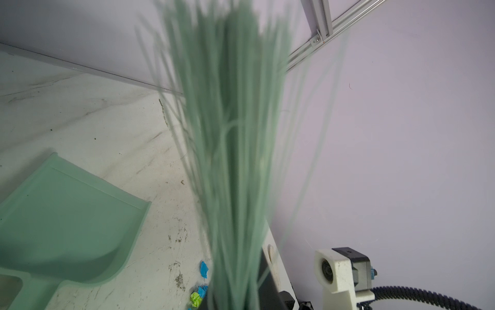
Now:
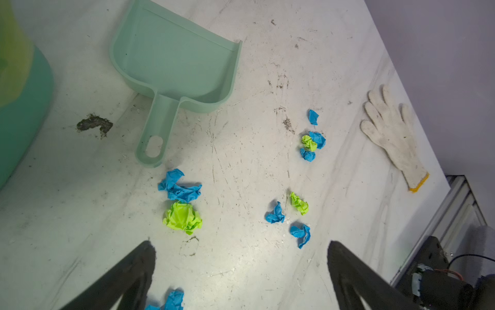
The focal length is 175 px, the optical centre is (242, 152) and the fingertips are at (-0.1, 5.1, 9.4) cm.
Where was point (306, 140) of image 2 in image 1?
[194, 299]
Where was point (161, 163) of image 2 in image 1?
out of view
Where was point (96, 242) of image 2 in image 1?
out of view
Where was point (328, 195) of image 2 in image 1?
out of view
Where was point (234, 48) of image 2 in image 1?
[142, 207]
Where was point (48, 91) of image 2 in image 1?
out of view
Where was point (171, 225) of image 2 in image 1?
out of view
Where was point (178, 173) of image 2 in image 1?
out of view
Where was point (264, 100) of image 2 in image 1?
[160, 257]
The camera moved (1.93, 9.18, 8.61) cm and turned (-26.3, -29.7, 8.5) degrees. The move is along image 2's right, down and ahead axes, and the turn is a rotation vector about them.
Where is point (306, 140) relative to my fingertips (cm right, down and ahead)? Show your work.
Match in image 1: (194, 299)
Lens distortion: small, but non-square pixels can throw off triangulation
Estimated depth ≈ 28.0 cm
Right of the camera = (x - centre x) · depth / focal length = (306 - 242) · 28.0 / 175 = 10.2 cm
Down from the camera = (y - centre y) · depth / focal length = (140 - 152) · 28.0 / 175 = -1.9 cm
Offset = (right, down, depth) - fingertips = (10.2, -1.9, 28.0) - (-0.1, 5.1, 9.4) = (10.3, -7.0, 18.6) cm
Would the fingertips close on that exact spot? no
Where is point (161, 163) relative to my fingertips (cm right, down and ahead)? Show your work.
Match in image 1: out of view, so can't triangulate
Estimated depth ≈ 17.1 cm
Right of the camera = (x - centre x) · depth / focal length = (161 - 242) · 17.1 / 175 = -7.9 cm
Down from the camera = (y - centre y) · depth / focal length = (163 - 152) · 17.1 / 175 = 1.1 cm
Offset = (right, down, depth) - fingertips = (-7.9, 1.1, 17.1) - (-0.1, 5.1, 9.4) = (-7.8, -4.0, 7.7) cm
Would the fingertips close on that exact spot? no
